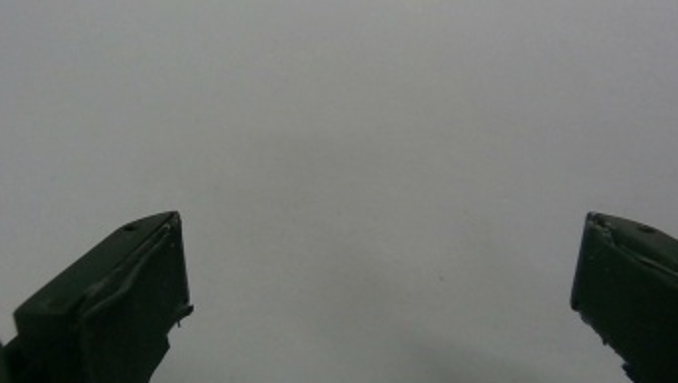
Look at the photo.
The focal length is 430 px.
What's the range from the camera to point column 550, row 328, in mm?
141
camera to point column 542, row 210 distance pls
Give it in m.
0.165
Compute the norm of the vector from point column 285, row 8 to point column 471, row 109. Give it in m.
0.119
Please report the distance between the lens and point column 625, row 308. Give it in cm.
7.7
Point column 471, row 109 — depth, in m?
0.194
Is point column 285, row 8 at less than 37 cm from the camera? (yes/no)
yes
